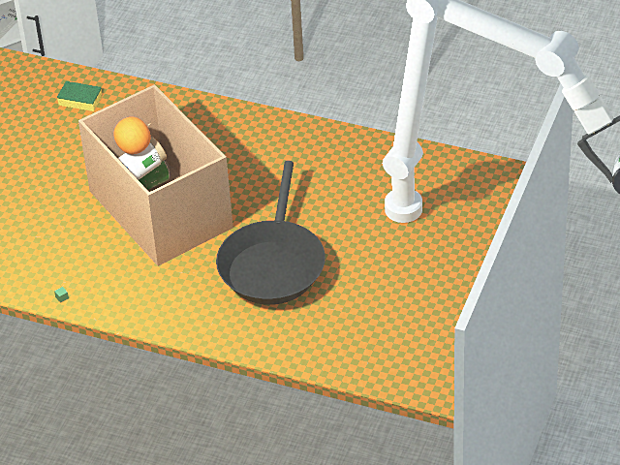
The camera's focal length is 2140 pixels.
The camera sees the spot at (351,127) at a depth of 5.05 metres.
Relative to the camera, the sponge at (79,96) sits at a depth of 5.12 metres.
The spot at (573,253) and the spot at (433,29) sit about 1.57 metres from each other.
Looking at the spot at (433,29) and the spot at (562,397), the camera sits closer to the spot at (433,29).
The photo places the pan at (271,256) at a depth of 4.75 metres.
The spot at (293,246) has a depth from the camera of 4.77 metres.
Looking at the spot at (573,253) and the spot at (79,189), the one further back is the spot at (573,253).
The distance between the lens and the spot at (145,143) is 4.77 metres.
